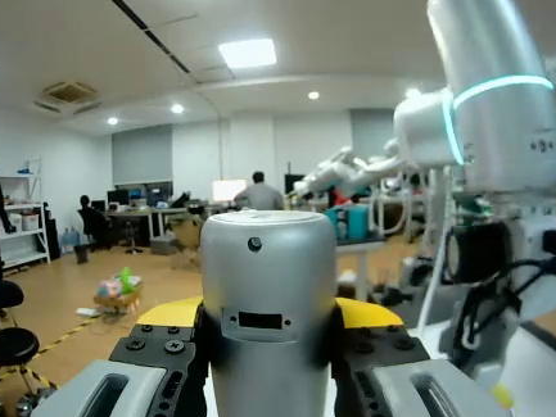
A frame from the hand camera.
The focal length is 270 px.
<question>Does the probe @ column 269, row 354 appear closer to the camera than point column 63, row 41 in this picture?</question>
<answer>Yes</answer>
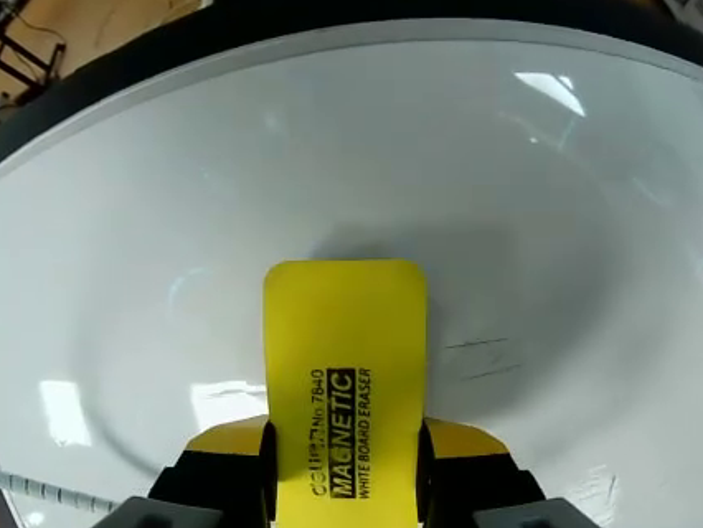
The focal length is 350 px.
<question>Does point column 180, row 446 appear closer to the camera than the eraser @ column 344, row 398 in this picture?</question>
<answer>No</answer>
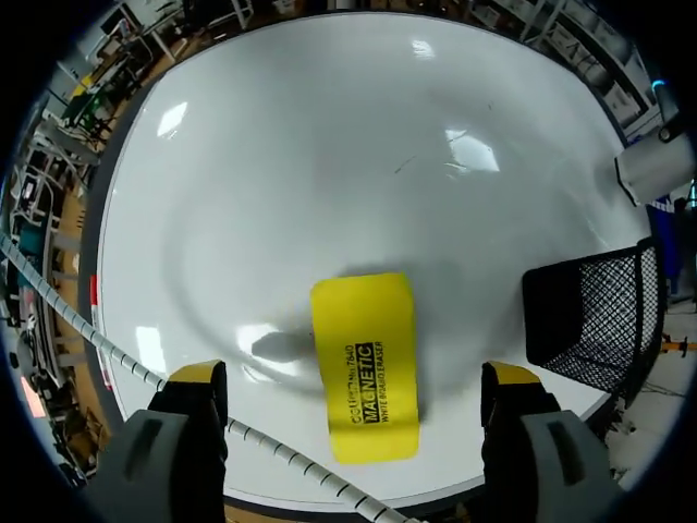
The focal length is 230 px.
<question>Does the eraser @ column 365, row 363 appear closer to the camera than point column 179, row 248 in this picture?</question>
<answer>Yes</answer>
